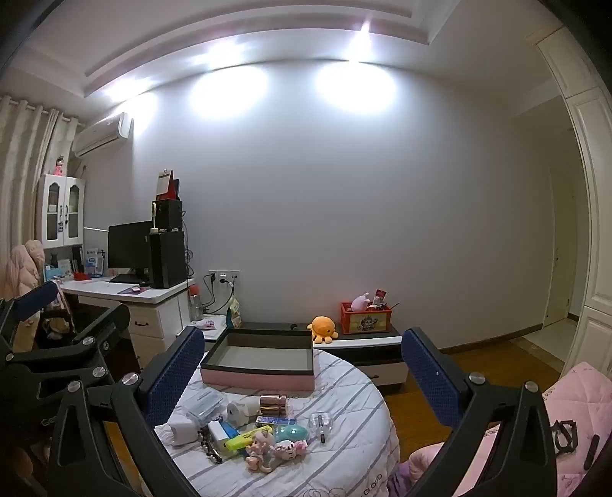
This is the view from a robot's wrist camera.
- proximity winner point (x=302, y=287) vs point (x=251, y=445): Point (x=251, y=445).
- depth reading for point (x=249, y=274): 166 centimeters.
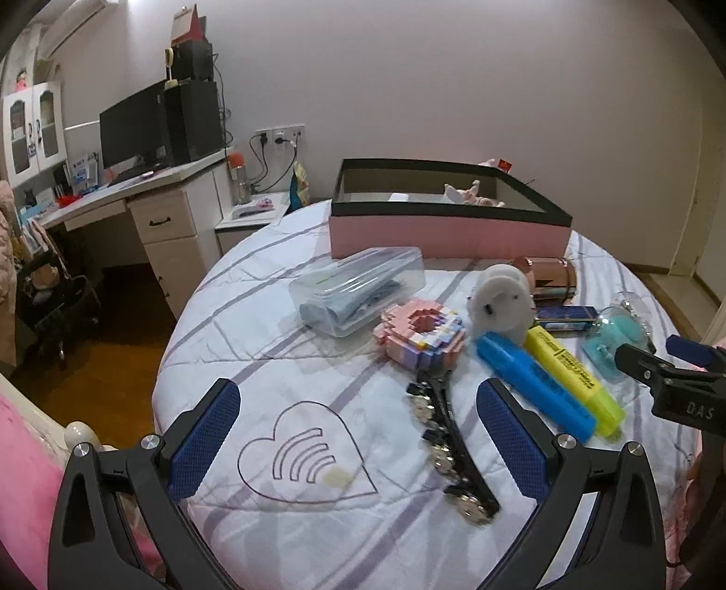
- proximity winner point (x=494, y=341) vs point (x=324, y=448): Point (x=324, y=448).
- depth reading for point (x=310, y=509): 10 centimeters.
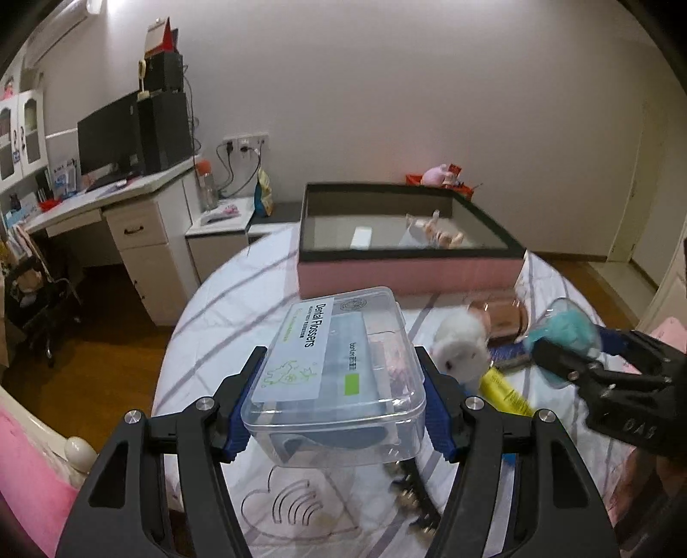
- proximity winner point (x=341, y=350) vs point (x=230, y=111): Point (x=341, y=350).
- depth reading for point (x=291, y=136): 117 centimeters.
